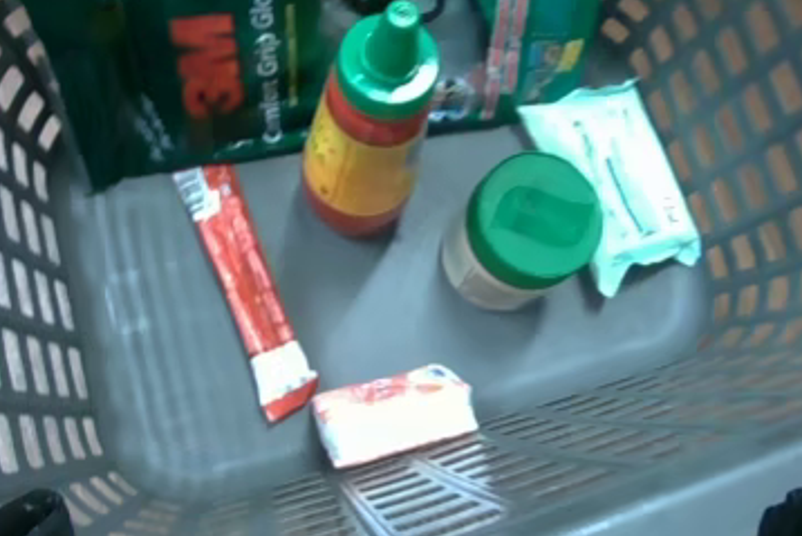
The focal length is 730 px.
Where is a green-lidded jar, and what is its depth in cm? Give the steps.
Location: (520, 241)
Opposite edges: (477, 189), (565, 278)
Span in the image = sqrt((565 - 477)^2 + (278 - 189)^2) = 125 px
Real span ≈ 6.0 cm
Depth = focal length * real span / span in the image = 730 * 6.0 / 125 = 35.0 cm
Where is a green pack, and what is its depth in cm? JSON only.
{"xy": [191, 14], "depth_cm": 34.0}
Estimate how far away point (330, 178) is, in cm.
34.8
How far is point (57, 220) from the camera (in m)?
0.38
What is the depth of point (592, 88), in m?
0.45
